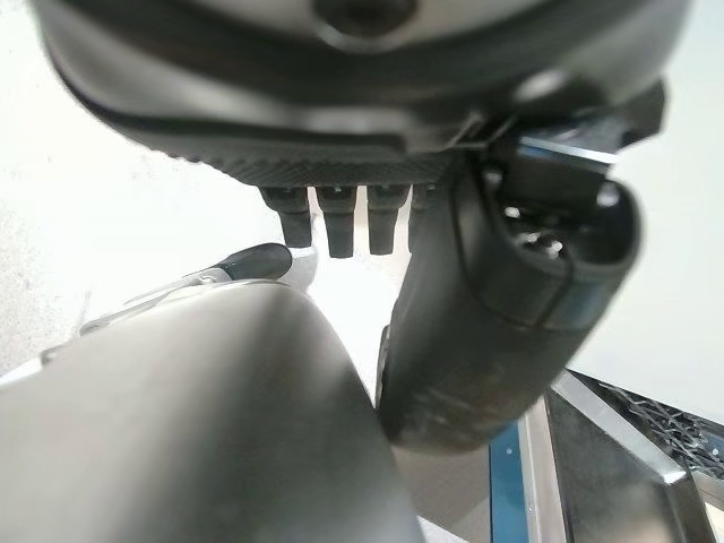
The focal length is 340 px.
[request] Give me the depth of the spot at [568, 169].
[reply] 0.050 metres.
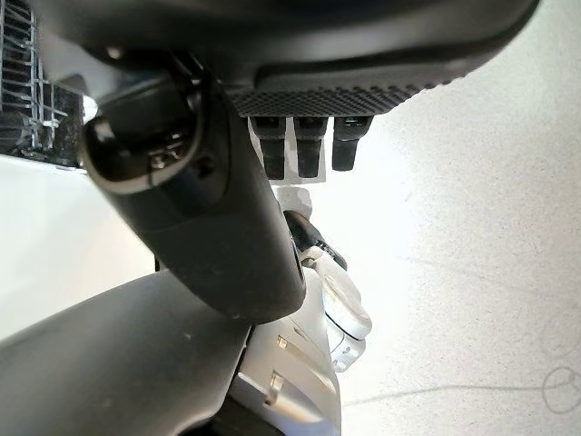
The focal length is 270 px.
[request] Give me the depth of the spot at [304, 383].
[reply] 0.108 metres.
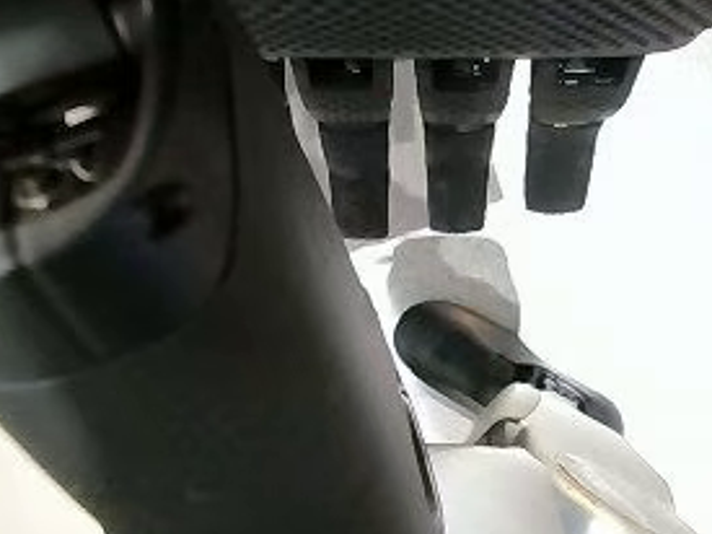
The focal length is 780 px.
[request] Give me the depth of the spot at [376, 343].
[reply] 0.073 metres.
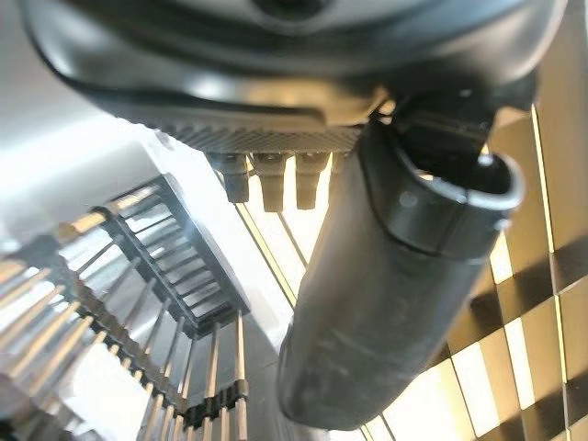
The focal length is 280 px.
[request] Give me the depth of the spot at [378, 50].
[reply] 0.042 metres.
